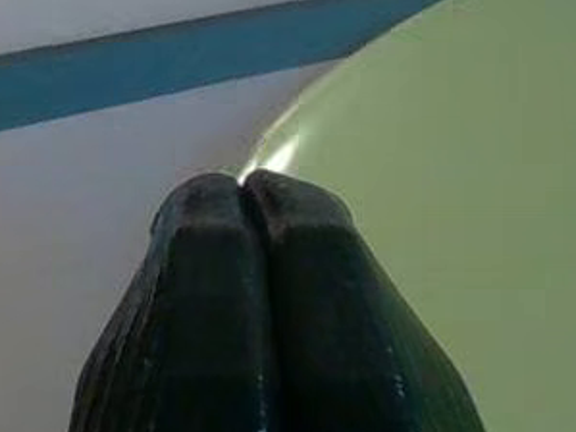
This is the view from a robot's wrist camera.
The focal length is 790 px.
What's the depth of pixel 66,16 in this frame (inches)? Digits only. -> 10.8
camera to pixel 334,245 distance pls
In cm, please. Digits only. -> 7.6
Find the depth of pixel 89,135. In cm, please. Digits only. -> 32.8
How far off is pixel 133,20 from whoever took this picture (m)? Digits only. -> 0.285
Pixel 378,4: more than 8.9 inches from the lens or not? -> yep
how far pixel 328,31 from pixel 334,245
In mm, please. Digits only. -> 282
